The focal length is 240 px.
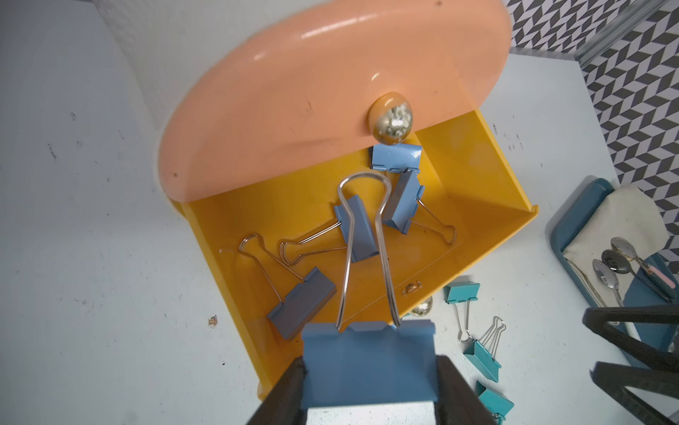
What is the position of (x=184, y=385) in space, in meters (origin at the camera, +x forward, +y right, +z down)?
(0.242, -0.179, 0.151)

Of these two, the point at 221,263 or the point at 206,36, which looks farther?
the point at 221,263

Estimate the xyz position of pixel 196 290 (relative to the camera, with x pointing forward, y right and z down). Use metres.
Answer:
(0.261, -0.179, 0.065)

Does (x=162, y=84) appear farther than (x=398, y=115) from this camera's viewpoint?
No

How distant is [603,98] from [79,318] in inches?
38.94

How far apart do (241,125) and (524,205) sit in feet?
0.683

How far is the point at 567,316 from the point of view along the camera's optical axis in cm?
39.8

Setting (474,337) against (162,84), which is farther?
(474,337)

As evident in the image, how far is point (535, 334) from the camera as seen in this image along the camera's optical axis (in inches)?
14.71

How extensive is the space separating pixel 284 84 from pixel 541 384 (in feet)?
1.607

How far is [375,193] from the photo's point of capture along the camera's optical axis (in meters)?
0.242

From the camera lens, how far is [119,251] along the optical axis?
0.248 meters

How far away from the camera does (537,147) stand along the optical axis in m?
0.459

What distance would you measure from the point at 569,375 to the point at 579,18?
2.115 feet

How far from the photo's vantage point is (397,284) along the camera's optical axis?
0.220 metres

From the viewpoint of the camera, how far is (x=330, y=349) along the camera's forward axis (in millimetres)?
87

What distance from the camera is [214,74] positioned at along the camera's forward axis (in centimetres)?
7.5
